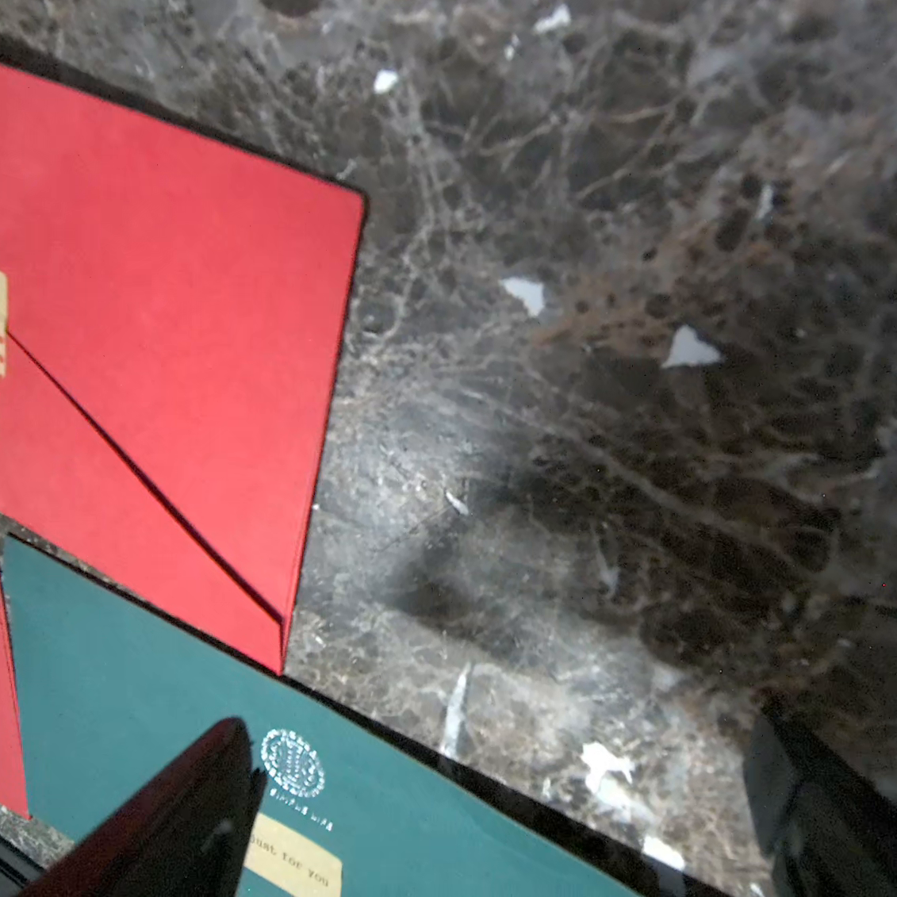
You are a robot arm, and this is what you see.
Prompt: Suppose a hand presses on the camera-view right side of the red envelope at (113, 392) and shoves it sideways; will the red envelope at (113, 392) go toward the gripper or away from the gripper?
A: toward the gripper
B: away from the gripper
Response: B

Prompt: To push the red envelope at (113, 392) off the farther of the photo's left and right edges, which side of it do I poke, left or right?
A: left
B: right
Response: A

